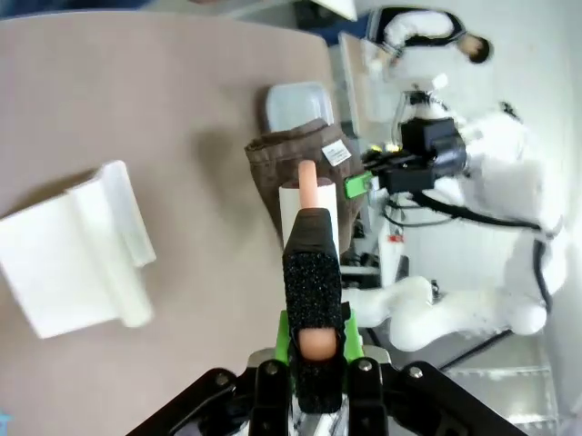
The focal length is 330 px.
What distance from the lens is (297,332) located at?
0.336ft

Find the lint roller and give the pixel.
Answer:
(308, 204)

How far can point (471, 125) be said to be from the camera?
1.386 ft

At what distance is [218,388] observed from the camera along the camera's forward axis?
85 mm

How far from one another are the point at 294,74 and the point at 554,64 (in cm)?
309.9

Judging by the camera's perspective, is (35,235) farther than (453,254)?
No

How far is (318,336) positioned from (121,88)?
12.21 inches

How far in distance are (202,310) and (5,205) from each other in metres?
0.27

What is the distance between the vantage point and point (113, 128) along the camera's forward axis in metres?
0.28

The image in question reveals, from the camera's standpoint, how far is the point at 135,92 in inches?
11.93

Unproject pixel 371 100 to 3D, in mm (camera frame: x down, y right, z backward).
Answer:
(-760, 500, -1911)

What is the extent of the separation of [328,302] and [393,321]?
0.83 metres

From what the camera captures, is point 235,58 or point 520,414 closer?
point 235,58

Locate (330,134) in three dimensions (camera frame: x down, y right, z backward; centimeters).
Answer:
(-9.8, 4.4, -35.7)

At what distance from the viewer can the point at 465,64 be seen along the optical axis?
257.6 centimetres

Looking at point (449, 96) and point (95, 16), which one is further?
point (449, 96)

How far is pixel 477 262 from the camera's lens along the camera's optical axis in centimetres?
328.9

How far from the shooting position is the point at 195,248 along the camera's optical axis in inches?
15.52
